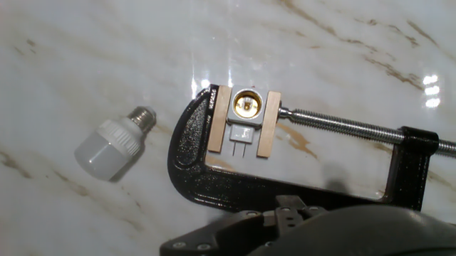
Prompt: Find the depth of the black C-clamp.
Response: Approx. 367 mm

Prompt: Would the light bulb go between two walls 20 mm apart?
Response: No

Prompt: Give the true size of the light bulb along its longest axis.
Response: Approx. 97 mm

Prompt: the depth at the light bulb?
Response: Approx. 332 mm

